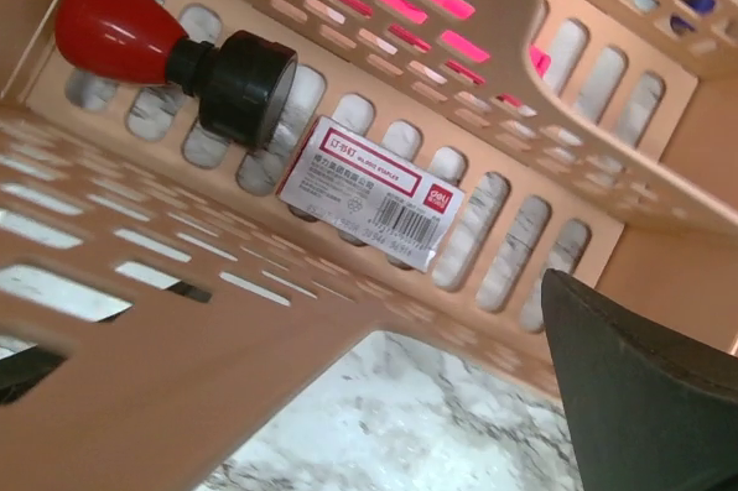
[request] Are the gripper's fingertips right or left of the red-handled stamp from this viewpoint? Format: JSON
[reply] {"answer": "right"}
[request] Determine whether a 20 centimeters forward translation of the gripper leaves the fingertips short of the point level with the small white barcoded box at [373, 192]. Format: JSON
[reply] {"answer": false}
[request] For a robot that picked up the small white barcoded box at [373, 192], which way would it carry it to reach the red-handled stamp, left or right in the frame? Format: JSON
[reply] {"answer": "left"}
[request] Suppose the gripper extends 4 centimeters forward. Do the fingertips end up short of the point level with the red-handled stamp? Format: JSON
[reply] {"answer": true}
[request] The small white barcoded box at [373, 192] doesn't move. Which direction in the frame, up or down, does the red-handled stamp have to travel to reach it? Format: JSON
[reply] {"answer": "down"}
